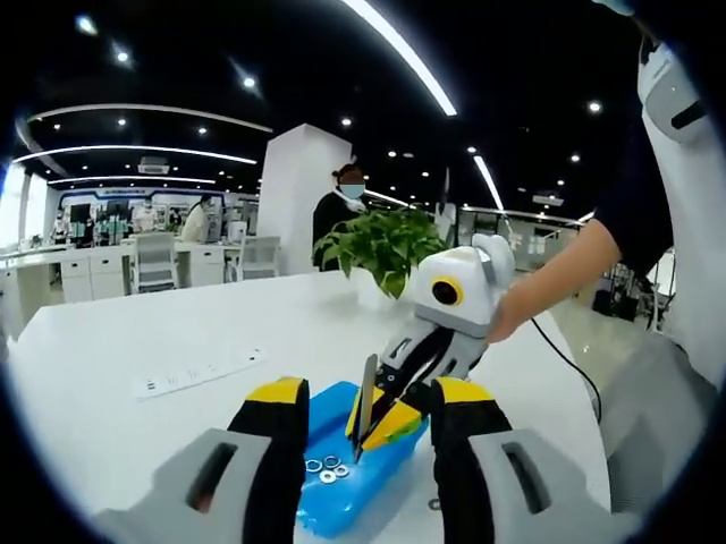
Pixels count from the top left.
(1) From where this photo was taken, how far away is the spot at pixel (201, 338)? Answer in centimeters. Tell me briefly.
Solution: The camera is separated from the spot at pixel (201, 338) by 40.3 centimeters.
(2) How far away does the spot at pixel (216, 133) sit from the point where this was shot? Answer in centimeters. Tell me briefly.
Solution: The spot at pixel (216, 133) sits 311.2 centimeters from the camera.
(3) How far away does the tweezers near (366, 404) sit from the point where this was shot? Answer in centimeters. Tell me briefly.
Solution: The z-distance from the camera to the tweezers near (366, 404) is 13.5 centimeters.
